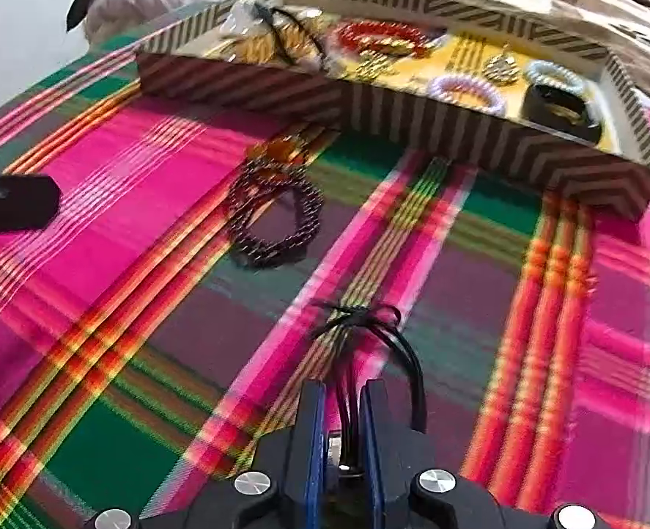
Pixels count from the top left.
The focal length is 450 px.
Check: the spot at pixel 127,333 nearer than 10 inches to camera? Yes
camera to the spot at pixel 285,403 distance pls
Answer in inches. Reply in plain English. The spot at pixel 285,403 sits about 5.4 inches away.
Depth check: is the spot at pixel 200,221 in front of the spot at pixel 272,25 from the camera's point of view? Yes
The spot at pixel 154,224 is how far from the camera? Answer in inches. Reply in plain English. 7.5 inches or so.
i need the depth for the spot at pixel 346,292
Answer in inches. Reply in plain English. 6.7 inches or so.
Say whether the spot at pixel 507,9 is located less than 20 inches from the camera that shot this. No
